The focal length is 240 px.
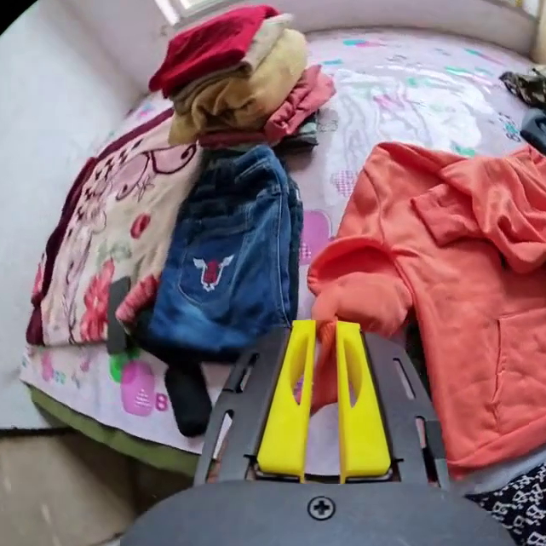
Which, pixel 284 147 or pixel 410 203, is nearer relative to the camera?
pixel 410 203

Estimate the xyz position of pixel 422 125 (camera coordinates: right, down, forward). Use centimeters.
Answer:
(41.1, -46.7, 56.5)

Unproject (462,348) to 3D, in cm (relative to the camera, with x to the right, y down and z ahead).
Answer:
(31.1, 11.1, 29.8)

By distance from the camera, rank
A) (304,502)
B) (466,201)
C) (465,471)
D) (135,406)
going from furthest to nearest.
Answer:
(135,406) → (466,201) → (465,471) → (304,502)

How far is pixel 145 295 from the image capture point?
1.746 feet

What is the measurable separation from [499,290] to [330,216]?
1.251 feet

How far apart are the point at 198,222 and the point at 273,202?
0.19 metres

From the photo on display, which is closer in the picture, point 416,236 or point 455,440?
point 455,440

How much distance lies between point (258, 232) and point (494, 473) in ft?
2.08

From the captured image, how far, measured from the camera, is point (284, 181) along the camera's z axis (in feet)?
1.54

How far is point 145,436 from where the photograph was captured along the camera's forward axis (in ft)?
1.52

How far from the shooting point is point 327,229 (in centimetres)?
50.8

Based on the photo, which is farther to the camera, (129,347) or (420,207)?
(129,347)

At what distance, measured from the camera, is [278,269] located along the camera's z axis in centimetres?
41.2

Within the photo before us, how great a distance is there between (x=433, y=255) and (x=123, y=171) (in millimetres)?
1241

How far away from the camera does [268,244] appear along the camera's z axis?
0.43m

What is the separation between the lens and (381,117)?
62.3 cm

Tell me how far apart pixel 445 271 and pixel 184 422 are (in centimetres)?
58.7

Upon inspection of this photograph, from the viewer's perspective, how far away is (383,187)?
43.7 cm

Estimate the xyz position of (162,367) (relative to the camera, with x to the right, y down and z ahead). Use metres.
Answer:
(-0.276, 0.213, 0.523)

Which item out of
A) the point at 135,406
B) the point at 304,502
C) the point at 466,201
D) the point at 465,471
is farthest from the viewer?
the point at 135,406

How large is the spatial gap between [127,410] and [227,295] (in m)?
0.45

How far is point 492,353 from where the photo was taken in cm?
27.4
